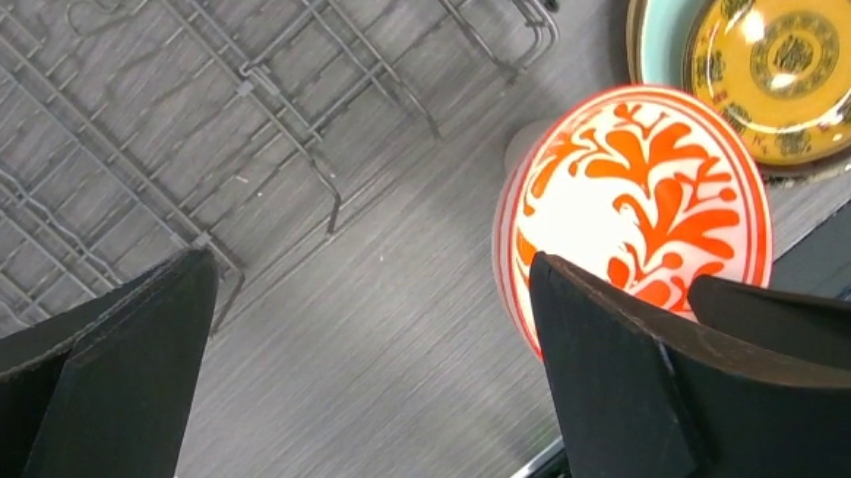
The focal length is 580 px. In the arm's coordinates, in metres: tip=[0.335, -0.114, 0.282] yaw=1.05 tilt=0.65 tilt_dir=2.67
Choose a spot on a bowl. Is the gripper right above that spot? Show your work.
Bowl: at (641, 186)
Where the gripper would land: (388, 128)
Gap right in the picture ≈ 0.105 m
Gap up in the picture ≈ 0.000 m
Picture right, in the arm's axes = (cos(yaw), sin(yaw)) = (cos(1.05), sin(1.05)) = (0.498, 0.867)
Picture up, in the arm's axes = (-sin(yaw), cos(yaw)) = (-0.867, 0.498)
Move = gap right × picture right + gap up × picture up = 0.105 × (0.498, 0.867) + 0.000 × (-0.867, 0.498) = (0.052, 0.091) m
Goal = tip + move = (0.335, -0.114) + (0.052, 0.091) = (0.387, -0.023) m
Distance to move = √(0.052² + 0.091²) = 0.105 m
Lined up (within 0.02 m)? 0.105 ≥ 0.02, so no
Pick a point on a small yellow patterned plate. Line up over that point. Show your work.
Small yellow patterned plate: at (768, 57)
Where the gripper would land: (388, 128)
Gap right in the picture ≈ 0.245 m
Gap up in the picture ≈ 0.051 m
Picture right, in the arm's axes = (cos(yaw), sin(yaw)) = (cos(1.05), sin(1.05)) = (0.498, 0.867)
Picture up, in the arm's axes = (-sin(yaw), cos(yaw)) = (-0.867, 0.498)
Move = gap right × picture right + gap up × picture up = 0.245 × (0.498, 0.867) + 0.051 × (-0.867, 0.498) = (0.078, 0.238) m
Goal = tip + move = (0.335, -0.114) + (0.078, 0.238) = (0.413, 0.124) m
Distance to move = √(0.078² + 0.238²) = 0.250 m
Lined up before the move (within 0.02 m)? 0.250 ≥ 0.02, so no
